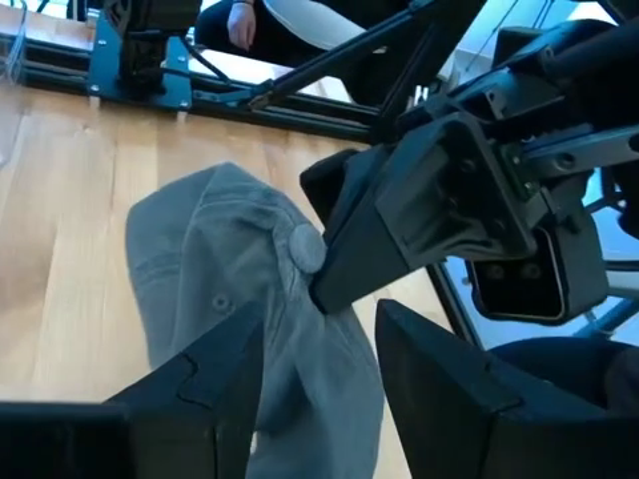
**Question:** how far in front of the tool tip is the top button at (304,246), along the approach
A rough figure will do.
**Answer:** Around 4cm

